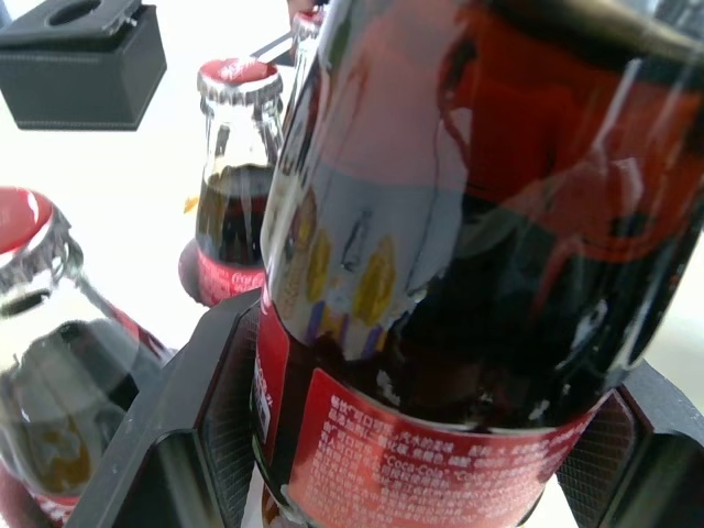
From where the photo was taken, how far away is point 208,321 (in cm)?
7.6

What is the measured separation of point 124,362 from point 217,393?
7.1 centimetres

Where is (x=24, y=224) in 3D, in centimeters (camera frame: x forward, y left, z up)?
(8.9, 6.7, 0.8)

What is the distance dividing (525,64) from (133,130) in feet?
1.775

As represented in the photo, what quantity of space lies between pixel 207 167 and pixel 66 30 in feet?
1.311

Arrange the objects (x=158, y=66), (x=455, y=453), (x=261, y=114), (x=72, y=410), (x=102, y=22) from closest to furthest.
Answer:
(x=455, y=453)
(x=72, y=410)
(x=261, y=114)
(x=102, y=22)
(x=158, y=66)

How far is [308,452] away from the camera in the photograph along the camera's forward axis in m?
0.061

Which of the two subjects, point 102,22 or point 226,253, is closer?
point 226,253

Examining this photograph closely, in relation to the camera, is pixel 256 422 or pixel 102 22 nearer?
pixel 256 422

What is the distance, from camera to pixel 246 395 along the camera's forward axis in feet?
0.236

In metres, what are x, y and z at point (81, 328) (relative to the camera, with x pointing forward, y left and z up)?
(0.108, 0.067, -0.016)

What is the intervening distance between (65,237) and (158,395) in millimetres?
54

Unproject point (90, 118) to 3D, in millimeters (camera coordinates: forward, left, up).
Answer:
(479, 289, 164)

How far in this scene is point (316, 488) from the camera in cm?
6.2

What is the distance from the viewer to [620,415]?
0.063 metres

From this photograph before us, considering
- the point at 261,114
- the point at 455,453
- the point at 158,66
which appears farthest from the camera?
the point at 158,66

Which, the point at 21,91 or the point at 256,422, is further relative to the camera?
the point at 21,91

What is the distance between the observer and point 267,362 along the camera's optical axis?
2.50 inches

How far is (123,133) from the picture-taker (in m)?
0.495

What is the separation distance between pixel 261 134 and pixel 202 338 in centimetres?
10.8

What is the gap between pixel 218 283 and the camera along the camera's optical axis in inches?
7.37

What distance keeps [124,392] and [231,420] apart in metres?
0.068

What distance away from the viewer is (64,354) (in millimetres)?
106
